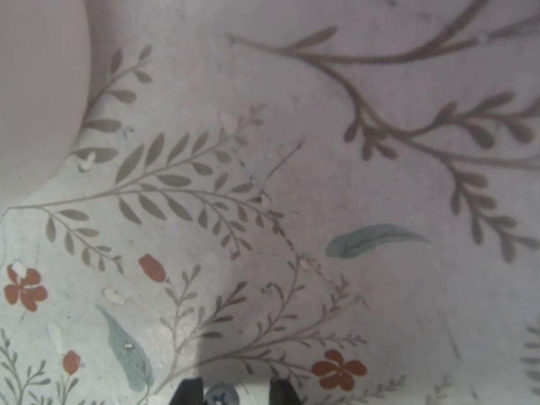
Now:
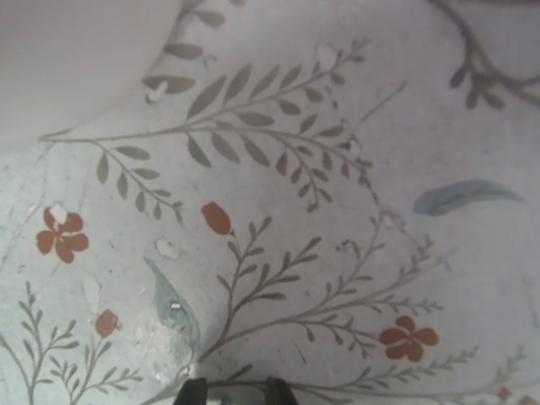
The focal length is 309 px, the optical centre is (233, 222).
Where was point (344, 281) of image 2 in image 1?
[272, 320]
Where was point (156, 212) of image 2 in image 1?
[100, 265]
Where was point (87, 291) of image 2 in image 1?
[51, 335]
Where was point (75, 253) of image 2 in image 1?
[37, 303]
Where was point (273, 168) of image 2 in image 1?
[196, 222]
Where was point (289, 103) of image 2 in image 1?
[201, 165]
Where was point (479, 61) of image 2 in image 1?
[368, 117]
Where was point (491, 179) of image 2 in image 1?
[394, 222]
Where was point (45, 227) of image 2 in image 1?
[10, 281]
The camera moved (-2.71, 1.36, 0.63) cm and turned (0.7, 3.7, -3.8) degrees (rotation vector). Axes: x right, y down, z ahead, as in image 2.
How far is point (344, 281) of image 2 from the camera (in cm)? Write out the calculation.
Same point in image 1: (272, 320)
Lens distortion: small, but non-square pixels can throw off triangulation
Estimated depth ≈ 8.7 cm
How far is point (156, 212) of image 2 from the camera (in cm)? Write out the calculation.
Same point in image 1: (100, 265)
Lens distortion: small
Without the rotation = (100, 265) rotated by (-0.7, -3.7, 3.8) degrees = (73, 260)
Parallax in x = 73 - 156 = -83 px
Pixels from centre = 73 - 233 = -160 px
Depth = (focal length × move right - pixels from centre × move ahead) / parallax = (309 × (-2.71) - (-160) × 0.63) / (-83) = (-837.39 - (-100.8)) / (-83) = -736.59 / (-83) = 8.9 cm
